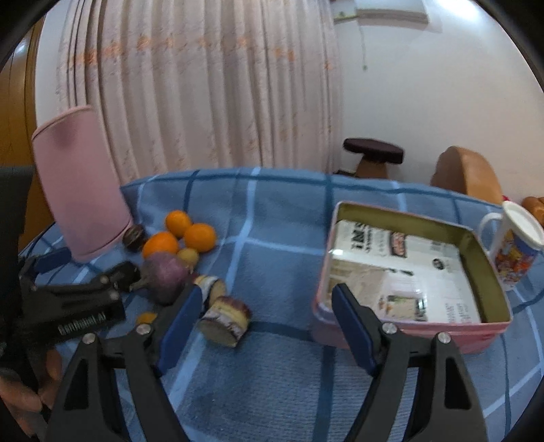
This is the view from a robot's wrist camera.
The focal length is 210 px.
Prompt: Depth to the stool seen at [372, 153], please. I need it in cm. Digits only.
Response: 158.5

Prompt: is the open pink tin seen at [401, 217] closer than 40 centimeters to the camera
Response: yes

Prompt: How far into the scene is point [287, 303], counting from the camera, in cm? Digits only.
Response: 17.9

Prompt: Any idea how far the open pink tin seen at [401, 217] is from the stool seen at [372, 153], in cm? Digits only.
Response: 173.2

Prompt: I need to know which is nearer the camera, point [384, 149] or point [266, 215].
Response: point [266, 215]

Prompt: In this picture, how far from the camera is point [343, 156], in cm? Digits only.
Response: 231.5

Prompt: Give the depth of point [132, 120] relative to the camera. I need it in cm. Digits only.
Response: 73.7

